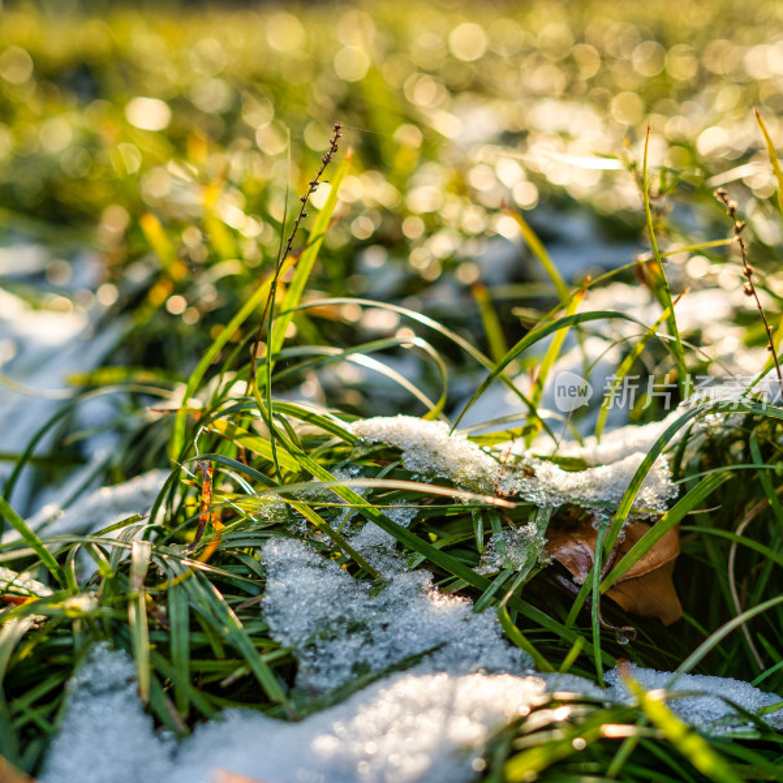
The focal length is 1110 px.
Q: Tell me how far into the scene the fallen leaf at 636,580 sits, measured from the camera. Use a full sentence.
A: From where the picture was taken, the fallen leaf at 636,580 is about 37.7 cm away.
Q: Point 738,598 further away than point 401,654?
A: Yes.
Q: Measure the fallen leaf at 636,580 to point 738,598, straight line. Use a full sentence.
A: The fallen leaf at 636,580 and point 738,598 sit about 4.7 cm from each other.
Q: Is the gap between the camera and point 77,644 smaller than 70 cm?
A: Yes.
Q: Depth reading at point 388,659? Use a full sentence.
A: Along the camera's viewing axis, point 388,659 is 33.5 cm out.
